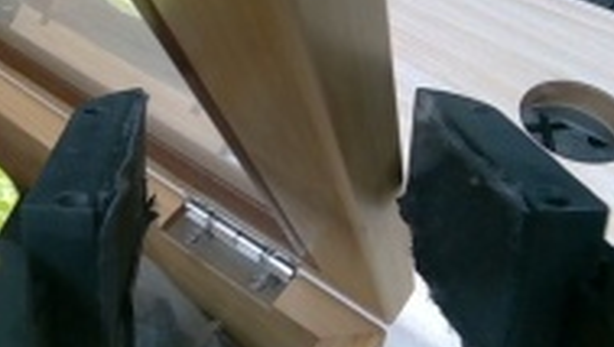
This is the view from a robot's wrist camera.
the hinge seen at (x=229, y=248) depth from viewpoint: 199 mm
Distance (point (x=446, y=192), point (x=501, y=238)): 12 mm
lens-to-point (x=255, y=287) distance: 192 mm
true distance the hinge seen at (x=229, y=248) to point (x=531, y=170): 129 mm
